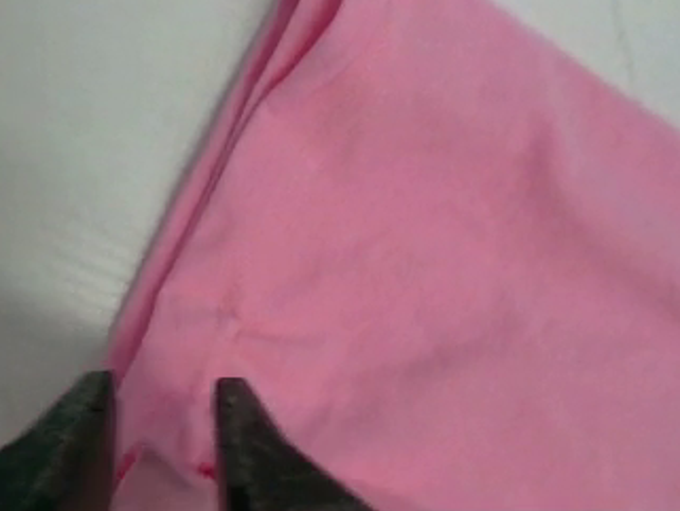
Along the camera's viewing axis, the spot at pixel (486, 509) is 219 mm out.
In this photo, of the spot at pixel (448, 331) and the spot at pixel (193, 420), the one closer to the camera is the spot at pixel (193, 420).
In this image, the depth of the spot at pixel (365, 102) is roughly 209 mm.
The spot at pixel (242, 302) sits 197 mm from the camera.
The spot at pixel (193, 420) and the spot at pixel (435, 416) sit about 63 mm from each other.
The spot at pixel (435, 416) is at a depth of 215 mm.
